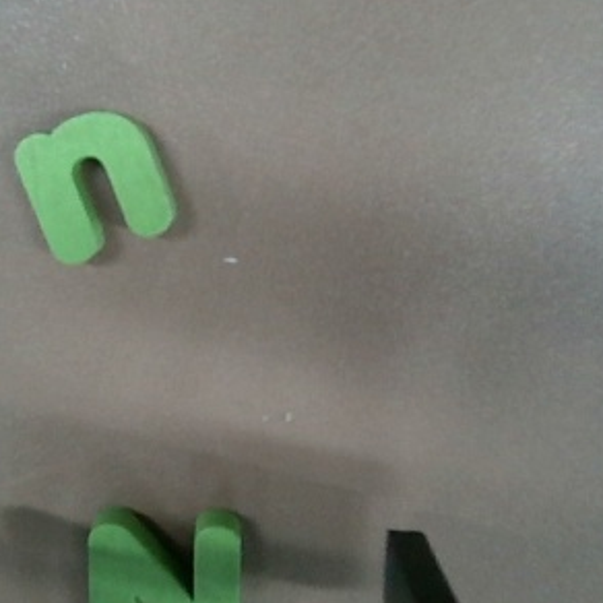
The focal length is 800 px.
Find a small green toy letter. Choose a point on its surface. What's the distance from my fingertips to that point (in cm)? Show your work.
Where the fingertips would meet: pixel (185, 585), depth ≈ 16.4 cm
Small green toy letter: pixel (135, 573), depth ≈ 15.6 cm
Ahead = object depth − fingertip depth = 15.6 − 16.4 = -0.8 cm
Right of the fingertips ≈ -0.9 cm
Down from the fingertips ≈ -0.5 cm
Total distance = √(ahead² + right² + down²) = √((-0.8)² + (-0.9)² + (-0.5)²) = 1.3 cm
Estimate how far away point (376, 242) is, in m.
0.150
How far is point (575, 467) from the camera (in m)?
0.158
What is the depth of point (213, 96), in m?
0.146
